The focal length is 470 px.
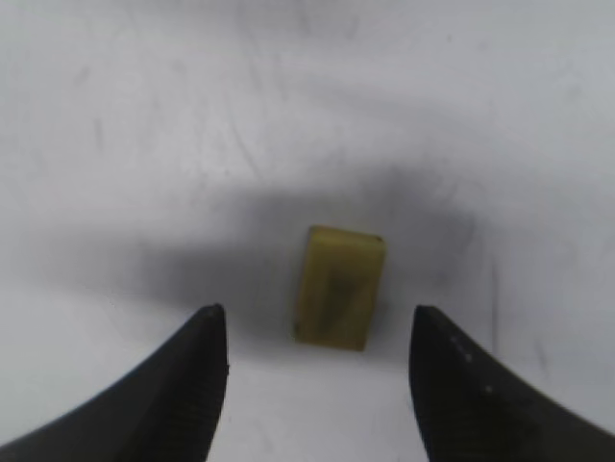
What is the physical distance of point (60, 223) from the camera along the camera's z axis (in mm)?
134

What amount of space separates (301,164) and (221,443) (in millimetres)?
94

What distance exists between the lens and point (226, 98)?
0.13m

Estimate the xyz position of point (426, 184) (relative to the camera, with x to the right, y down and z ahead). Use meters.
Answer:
(0.033, -0.008, 0.133)

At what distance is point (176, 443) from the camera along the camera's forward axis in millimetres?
82

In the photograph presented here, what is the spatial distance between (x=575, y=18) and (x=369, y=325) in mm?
97

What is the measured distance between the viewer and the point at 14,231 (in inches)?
5.31

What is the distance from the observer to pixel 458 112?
128 mm

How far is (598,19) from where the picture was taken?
0.12 metres

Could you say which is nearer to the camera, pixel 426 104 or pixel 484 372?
pixel 484 372

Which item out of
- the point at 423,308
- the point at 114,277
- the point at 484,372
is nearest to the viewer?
the point at 484,372

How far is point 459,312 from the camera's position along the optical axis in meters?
0.14

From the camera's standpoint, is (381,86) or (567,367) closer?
(381,86)

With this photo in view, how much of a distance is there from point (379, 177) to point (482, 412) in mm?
70

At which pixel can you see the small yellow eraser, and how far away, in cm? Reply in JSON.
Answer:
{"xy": [341, 285], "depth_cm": 12.9}

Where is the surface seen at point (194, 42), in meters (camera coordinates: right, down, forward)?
(-0.029, -0.044, 0.123)

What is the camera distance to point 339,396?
14.9cm

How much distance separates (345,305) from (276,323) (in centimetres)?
2.5
